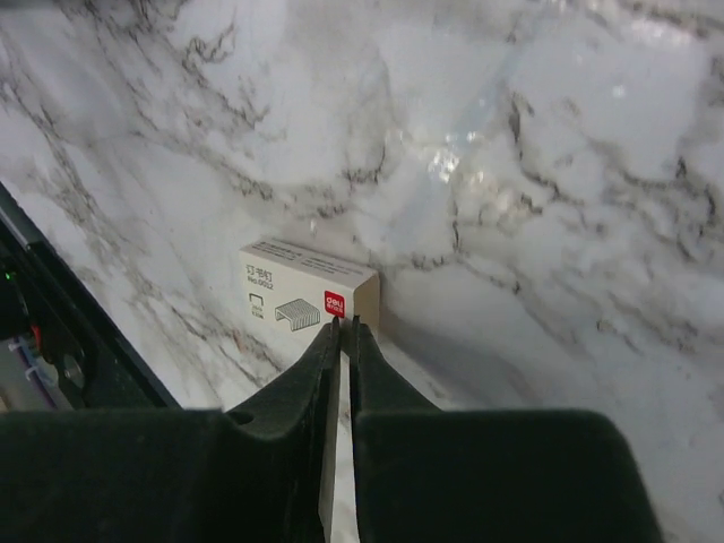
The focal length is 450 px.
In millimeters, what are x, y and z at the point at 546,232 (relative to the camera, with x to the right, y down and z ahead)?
(48, -11, 117)

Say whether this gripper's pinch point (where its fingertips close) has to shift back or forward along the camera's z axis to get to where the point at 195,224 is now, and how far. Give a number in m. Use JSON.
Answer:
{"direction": "forward", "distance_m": 0.060}

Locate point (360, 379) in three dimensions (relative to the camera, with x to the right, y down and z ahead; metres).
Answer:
(-0.001, 0.023, 0.095)

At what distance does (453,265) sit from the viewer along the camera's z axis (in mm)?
136

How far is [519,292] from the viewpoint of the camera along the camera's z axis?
0.413ft

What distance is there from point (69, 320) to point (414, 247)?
1.044 feet

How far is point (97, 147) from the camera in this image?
241mm

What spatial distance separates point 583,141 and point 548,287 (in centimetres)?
3.9

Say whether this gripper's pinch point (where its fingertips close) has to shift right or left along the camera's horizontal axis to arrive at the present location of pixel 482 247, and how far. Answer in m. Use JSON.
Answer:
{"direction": "right", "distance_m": 0.040}

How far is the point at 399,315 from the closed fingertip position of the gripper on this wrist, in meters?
0.019

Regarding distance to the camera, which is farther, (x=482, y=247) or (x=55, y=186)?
(x=55, y=186)

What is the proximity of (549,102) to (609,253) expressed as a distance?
4.0cm

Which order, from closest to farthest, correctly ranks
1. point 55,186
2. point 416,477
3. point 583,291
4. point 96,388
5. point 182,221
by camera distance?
point 416,477 → point 583,291 → point 182,221 → point 55,186 → point 96,388

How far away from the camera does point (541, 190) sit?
11.4 centimetres

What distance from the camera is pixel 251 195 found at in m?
0.179

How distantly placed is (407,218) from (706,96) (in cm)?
7.8

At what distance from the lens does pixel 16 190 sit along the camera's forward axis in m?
0.333

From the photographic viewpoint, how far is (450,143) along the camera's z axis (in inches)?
4.91

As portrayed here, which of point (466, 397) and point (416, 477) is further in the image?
point (466, 397)

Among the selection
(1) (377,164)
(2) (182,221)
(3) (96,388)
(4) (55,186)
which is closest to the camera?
(1) (377,164)

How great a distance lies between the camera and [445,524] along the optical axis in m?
0.029

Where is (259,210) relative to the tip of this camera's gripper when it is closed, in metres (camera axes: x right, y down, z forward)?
(-0.036, -0.045, 0.030)

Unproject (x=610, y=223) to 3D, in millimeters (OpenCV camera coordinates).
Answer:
(60, -12, 107)

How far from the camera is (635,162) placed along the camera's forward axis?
101 mm

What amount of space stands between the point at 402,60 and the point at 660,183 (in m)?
0.074

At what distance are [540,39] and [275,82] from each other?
0.090 m
